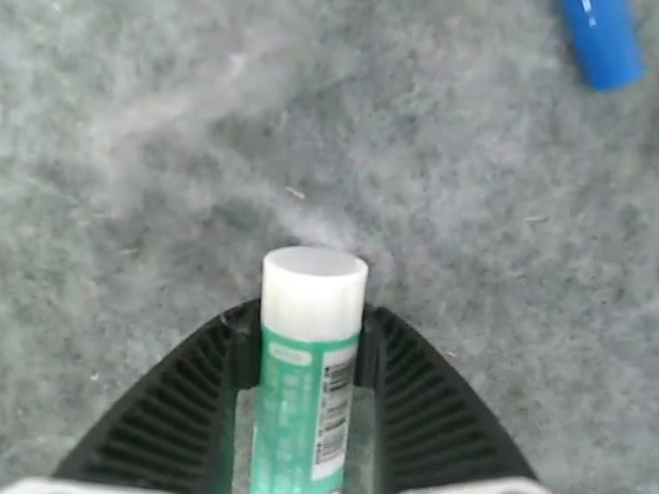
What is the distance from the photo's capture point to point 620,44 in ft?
0.333

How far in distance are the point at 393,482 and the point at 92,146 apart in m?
0.087

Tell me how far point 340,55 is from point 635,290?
3.18 inches

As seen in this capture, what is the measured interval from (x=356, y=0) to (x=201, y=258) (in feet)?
0.202

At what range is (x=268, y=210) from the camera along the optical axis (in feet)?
0.392

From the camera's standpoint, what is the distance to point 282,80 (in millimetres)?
112

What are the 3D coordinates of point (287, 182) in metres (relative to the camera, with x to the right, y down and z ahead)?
(-0.009, -0.014, 0.118)

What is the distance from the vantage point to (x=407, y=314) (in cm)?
12.5

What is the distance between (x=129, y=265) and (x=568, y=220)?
3.72 inches

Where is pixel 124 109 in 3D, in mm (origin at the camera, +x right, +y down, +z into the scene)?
(-42, -28, 114)

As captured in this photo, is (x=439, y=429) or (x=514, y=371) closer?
(x=439, y=429)

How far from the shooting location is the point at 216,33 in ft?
0.359

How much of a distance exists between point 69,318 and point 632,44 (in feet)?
0.423

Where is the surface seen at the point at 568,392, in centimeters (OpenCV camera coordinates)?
(5.5, 3.3, 13.0)

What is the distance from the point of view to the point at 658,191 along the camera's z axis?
0.379 ft

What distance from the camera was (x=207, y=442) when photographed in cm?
9.2

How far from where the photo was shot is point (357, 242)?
12.2 centimetres

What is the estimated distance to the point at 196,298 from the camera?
125 mm

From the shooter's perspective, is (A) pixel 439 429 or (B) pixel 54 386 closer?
(A) pixel 439 429

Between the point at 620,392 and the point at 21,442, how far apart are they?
141mm
